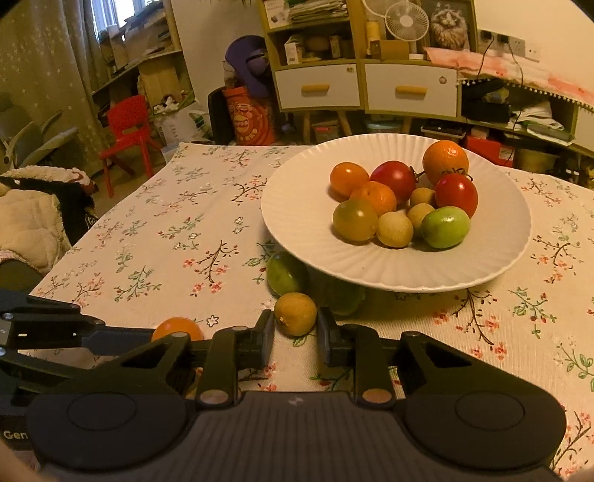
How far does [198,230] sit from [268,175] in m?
0.110

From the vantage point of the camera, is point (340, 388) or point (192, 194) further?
point (192, 194)

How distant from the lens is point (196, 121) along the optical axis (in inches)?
55.99

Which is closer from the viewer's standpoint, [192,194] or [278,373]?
[278,373]

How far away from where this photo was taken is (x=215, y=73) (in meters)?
1.383

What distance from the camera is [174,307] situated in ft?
0.635

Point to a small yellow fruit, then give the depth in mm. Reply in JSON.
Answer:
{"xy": [295, 313], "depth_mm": 145}

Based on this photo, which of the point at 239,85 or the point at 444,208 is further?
the point at 239,85

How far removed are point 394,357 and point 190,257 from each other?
19.4 centimetres

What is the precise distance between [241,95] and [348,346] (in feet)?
4.525

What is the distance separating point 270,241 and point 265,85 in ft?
3.964

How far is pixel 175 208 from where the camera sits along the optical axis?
0.303 metres

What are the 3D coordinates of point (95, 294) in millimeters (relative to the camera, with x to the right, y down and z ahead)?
(-198, 42, 220)

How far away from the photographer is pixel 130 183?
1405 mm

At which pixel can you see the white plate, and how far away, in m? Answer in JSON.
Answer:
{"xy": [297, 223], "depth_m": 0.192}

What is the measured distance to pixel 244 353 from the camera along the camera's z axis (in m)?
0.095

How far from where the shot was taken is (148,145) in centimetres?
133.6

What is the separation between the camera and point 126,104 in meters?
1.248

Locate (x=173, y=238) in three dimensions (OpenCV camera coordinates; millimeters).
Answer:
(-123, -14, 263)
